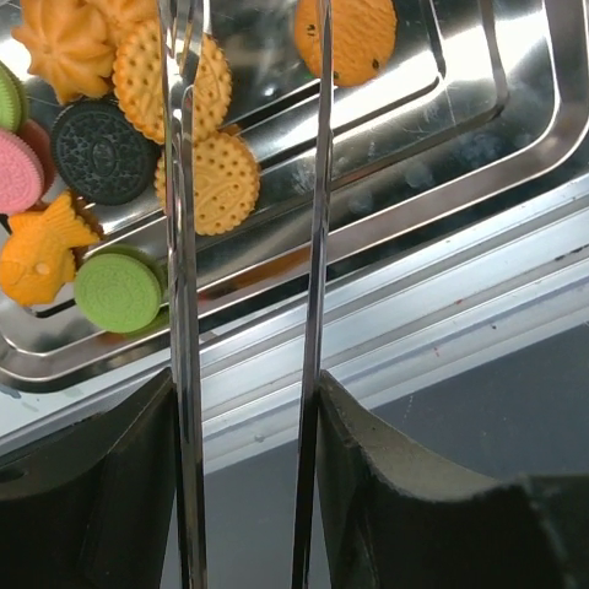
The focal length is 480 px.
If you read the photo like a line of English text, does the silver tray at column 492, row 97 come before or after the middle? after
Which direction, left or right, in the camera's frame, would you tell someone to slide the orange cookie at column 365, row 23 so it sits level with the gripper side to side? left
